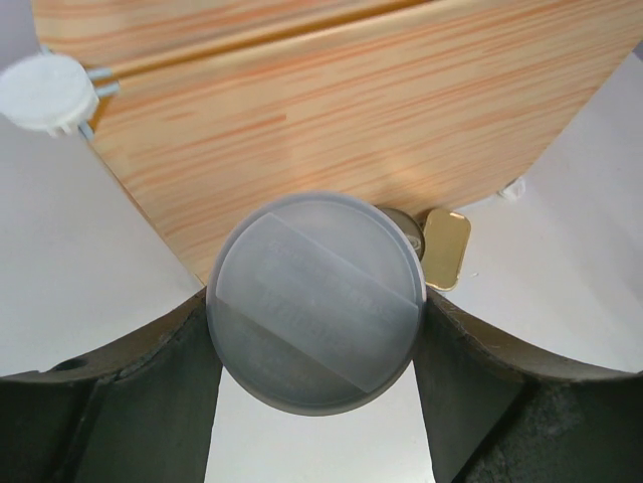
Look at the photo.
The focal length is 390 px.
Question: Along the viewing direction, how far away is the surface at [21, 427]? Use millimeters. A rough figure will do.
Answer: around 48 millimeters

Question: What's the depth to the surface at [113, 75]? Use millimeters. A rough figure will do.
Answer: around 167 millimeters

Question: Is the surface at [233, 60] less than 73 millimeters out from the lens? Answer yes or no.
Answer: no

Question: Work out how far the surface at [257, 198] is from the camera's viewpoint. Use millimeters. A rough figure will do.
Answer: around 295 millimeters

Question: Which is closer to the camera if you compare the surface at [326, 206] and the surface at [296, 161]?
Answer: the surface at [326, 206]

